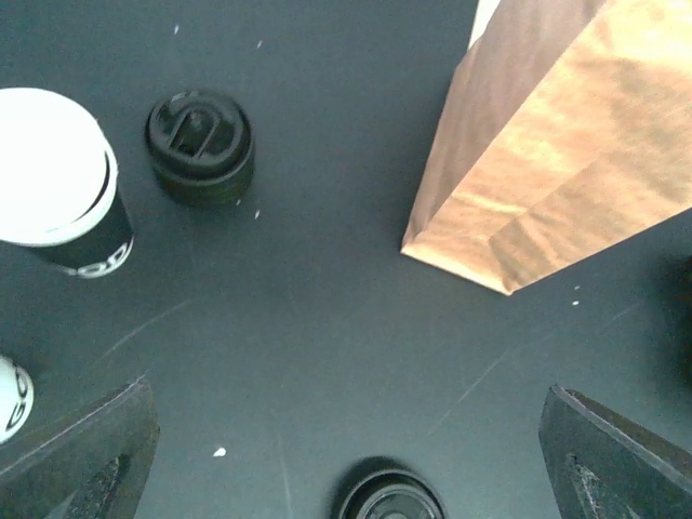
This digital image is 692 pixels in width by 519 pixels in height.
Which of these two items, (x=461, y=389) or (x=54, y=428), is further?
(x=461, y=389)

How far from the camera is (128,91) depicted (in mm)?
402

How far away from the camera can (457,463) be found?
1.165ft

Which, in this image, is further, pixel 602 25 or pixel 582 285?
pixel 582 285

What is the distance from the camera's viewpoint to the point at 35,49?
39.6 centimetres

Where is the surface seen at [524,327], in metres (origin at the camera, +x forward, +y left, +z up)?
(0.413, -0.174, -0.063)

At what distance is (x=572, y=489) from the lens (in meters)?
0.08

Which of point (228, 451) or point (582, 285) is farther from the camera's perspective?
point (582, 285)

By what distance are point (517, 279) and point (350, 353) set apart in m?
0.17

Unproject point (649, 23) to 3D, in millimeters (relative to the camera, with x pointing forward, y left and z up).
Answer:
(167, -120, 95)

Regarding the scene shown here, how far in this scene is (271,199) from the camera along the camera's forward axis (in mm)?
397

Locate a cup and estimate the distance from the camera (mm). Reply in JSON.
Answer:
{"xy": [60, 162], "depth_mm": 237}

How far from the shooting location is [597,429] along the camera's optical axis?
0.07m

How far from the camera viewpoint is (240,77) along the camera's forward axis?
1.430ft

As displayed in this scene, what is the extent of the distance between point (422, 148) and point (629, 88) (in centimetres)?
27.2

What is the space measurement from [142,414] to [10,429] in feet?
0.89

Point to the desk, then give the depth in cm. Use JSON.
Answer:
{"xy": [324, 292], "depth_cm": 37.9}

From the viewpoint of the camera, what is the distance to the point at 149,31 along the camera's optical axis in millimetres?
431

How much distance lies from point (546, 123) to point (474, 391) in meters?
0.24
